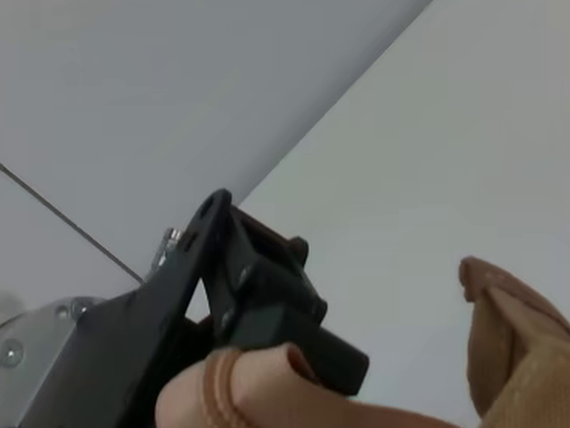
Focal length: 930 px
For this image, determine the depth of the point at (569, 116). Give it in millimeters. 582
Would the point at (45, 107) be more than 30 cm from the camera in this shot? Yes.
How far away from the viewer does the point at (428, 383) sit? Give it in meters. 0.527
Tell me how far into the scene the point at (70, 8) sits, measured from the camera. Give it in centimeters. 70.9
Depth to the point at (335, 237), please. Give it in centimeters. 67.4
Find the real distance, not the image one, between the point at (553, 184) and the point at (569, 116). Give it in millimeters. 54
